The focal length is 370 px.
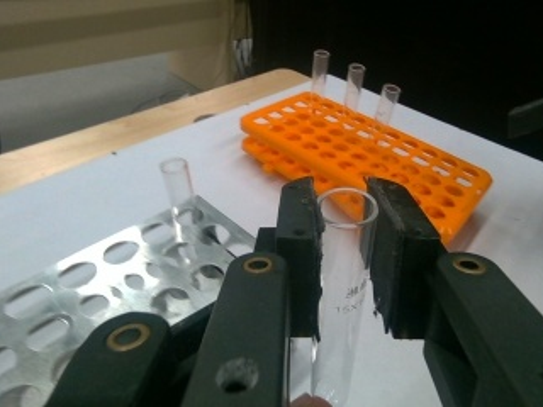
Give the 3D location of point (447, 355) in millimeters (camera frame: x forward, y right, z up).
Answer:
(70, 35, -30)

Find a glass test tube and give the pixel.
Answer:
(340, 280)

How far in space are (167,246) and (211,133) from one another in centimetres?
26.9

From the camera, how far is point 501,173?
43.4 cm

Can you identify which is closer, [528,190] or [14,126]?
[528,190]

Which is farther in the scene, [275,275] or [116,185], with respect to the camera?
[116,185]

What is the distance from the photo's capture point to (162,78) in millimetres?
2186

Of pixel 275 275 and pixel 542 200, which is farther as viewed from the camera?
pixel 542 200

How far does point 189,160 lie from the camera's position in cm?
41.6

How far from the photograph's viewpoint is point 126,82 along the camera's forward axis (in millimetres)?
2115

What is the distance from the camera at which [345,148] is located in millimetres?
369

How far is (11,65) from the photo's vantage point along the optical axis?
1.308 metres

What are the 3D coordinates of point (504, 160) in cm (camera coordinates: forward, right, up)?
(45.7, 30.7, 5.7)

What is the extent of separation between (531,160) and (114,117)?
5.791ft

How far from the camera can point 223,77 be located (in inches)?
74.55

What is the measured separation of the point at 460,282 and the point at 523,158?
0.507 meters

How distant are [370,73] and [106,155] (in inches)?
41.87

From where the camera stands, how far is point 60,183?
372 millimetres
